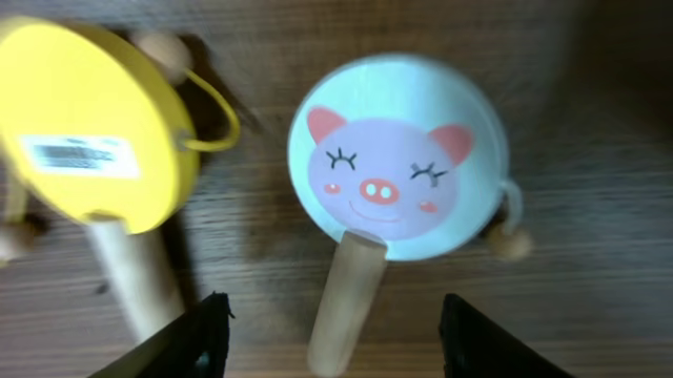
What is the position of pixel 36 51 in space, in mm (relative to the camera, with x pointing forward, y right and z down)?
(64, -57, -26)

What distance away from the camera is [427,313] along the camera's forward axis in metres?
0.12

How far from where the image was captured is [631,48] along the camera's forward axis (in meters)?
0.08

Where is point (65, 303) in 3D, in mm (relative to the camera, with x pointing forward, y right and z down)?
(113, -91, 38)

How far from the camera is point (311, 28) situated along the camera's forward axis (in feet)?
0.26

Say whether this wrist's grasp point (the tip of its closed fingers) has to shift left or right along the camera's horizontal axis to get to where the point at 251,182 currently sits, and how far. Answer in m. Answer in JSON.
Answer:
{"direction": "left", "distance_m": 0.023}

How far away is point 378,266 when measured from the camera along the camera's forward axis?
3.49 inches

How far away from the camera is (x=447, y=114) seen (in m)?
0.07

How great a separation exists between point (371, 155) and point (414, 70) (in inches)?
0.76

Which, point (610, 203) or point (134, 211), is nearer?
point (134, 211)

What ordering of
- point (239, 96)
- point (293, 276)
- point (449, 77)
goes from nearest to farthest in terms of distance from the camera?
point (449, 77)
point (239, 96)
point (293, 276)

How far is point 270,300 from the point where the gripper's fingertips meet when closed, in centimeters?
3.0

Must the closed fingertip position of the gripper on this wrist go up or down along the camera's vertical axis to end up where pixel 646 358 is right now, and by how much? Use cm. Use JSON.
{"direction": "down", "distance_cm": 3.4}

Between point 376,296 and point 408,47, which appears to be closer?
point 408,47

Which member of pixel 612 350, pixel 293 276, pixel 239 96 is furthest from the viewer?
pixel 612 350

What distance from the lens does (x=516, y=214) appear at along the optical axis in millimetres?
102

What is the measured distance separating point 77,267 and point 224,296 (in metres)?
0.05

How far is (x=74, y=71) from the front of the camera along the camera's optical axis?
0.212 feet

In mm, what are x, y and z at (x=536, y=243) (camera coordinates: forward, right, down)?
(109, 64, 17)

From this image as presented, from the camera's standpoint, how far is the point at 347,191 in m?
0.08

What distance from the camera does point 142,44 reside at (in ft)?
0.23

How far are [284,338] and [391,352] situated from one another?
4.1 cm

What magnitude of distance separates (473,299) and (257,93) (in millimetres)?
98

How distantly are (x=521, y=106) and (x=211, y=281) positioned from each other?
106mm

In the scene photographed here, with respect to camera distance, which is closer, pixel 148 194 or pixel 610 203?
pixel 148 194

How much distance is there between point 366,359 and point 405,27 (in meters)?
0.12

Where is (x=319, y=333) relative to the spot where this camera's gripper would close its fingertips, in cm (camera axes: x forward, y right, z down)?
(0.9, -0.4, 1.0)
